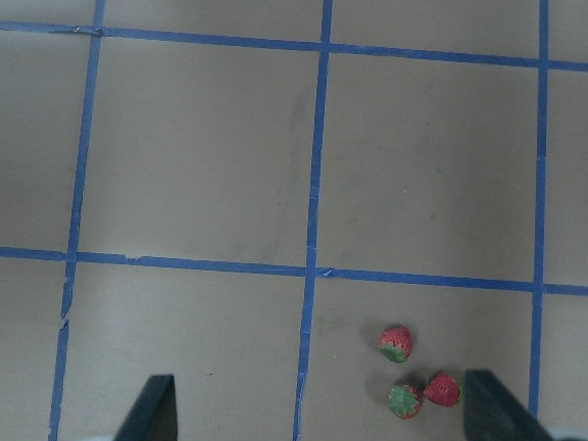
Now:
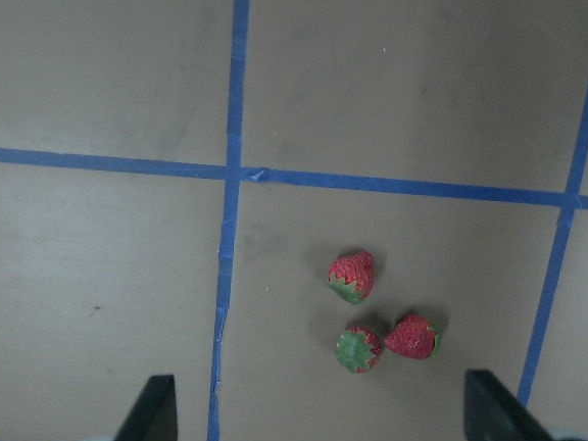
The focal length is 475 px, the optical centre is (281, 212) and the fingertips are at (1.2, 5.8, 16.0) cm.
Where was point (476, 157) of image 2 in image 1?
[471, 259]
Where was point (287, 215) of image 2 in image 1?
[348, 301]
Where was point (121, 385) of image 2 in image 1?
[225, 439]
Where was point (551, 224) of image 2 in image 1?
[528, 304]
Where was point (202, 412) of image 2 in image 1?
out of view
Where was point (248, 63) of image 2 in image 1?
[320, 201]
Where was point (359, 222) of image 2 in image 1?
[398, 305]
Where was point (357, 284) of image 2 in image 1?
[401, 346]
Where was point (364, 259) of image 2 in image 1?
[404, 331]
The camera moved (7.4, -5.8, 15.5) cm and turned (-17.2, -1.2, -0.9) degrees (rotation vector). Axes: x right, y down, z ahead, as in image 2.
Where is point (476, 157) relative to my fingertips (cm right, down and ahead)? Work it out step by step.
Match in image 1: (471, 259)
Lens distortion: small
Corrected for the turn = (471, 259) rotated by (17.2, 1.2, 0.9) degrees = (486, 118)
Shift in y = 118 - 157 = -39 px
Pixels from centre = 118 - 212 = -94 px
Depth = (focal length * move down - pixels from centre * move ahead) / shift = (475 * (-5.8) - (-94) * 15.5) / (-39) = (-2755 - (-1457)) / (-39) = -1298 / (-39) = 33.3 cm
Right of the camera = (x - centre x) * depth / focal length = (476 - 281) * 33.3 / 475 = 13.7 cm
Down from the camera = (y - centre y) * depth / focal length = (157 - 212) * 33.3 / 475 = -3.9 cm
Offset = (right, down, depth) - fingertips = (13.7, -3.9, 33.3) - (1.2, 5.8, 16.0) = (12.5, -9.7, 17.3) cm
Would closing now pinch that exact spot? no
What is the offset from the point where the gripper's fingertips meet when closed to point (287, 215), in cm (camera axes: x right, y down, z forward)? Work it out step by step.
Match in image 1: (348, 301)
Lens distortion: small
Corrected for the turn = (348, 301) rotated by (17.2, 1.2, 0.9) degrees = (357, 158)
Shift in x = 357 - 287 = 70 px
Pixels from centre = 357 - 281 = 76 px
Depth = (focal length * move right - pixels from centre * move ahead) / shift = (475 * 7.4 - 76 * 15.5) / 70 = (3515 - 1178) / 70 = 2337 / 70 = 33.4 cm
Right of the camera = (x - centre x) * depth / focal length = (287 - 281) * 33.4 / 475 = 0.4 cm
Down from the camera = (y - centre y) * depth / focal length = (215 - 212) * 33.4 / 475 = 0.2 cm
Offset = (right, down, depth) - fingertips = (0.4, 0.2, 33.4) - (1.2, 5.8, 16.0) = (-0.8, -5.6, 17.4) cm
Would closing now pinch that exact spot? no
